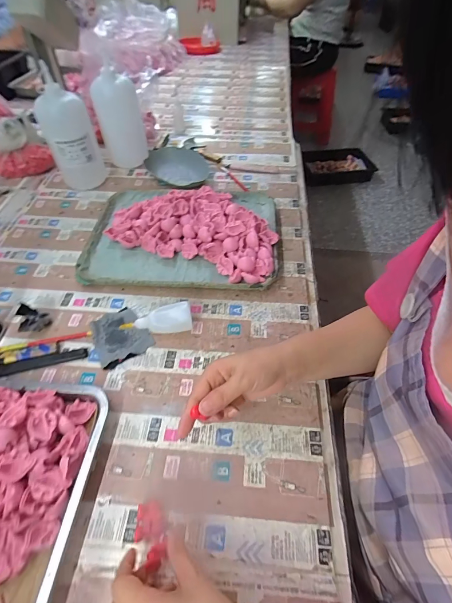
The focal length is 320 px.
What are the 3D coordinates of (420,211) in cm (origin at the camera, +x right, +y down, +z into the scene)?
(105.2, -48.5, 173.1)

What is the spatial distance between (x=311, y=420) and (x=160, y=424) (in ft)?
0.604

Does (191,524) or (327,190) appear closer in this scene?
(191,524)

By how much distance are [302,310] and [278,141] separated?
540 mm

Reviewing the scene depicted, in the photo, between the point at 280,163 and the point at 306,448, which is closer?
the point at 306,448

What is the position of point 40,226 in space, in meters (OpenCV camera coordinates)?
(-0.368, -0.149, 0.633)

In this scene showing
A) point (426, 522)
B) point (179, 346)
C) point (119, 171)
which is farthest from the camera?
point (119, 171)

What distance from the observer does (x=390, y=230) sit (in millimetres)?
1662

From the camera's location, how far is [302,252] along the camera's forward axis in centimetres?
57.9

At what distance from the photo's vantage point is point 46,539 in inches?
12.07

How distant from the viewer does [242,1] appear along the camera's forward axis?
1.532m

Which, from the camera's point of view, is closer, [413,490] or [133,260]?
[413,490]

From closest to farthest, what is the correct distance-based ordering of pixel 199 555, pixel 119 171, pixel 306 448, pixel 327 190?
pixel 199 555 < pixel 306 448 < pixel 119 171 < pixel 327 190

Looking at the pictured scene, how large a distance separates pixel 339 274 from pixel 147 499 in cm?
137.2

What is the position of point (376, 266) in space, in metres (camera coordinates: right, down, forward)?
(0.712, -0.167, 1.516)

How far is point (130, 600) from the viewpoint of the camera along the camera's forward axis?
9.45 inches

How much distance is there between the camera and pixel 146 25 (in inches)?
44.90

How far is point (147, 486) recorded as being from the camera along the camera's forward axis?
0.346m

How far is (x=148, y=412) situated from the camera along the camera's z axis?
0.401 metres

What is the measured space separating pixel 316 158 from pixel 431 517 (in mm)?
2047

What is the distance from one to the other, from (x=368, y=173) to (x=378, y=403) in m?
1.953

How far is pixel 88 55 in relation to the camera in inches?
44.40

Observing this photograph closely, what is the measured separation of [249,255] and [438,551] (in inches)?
16.17
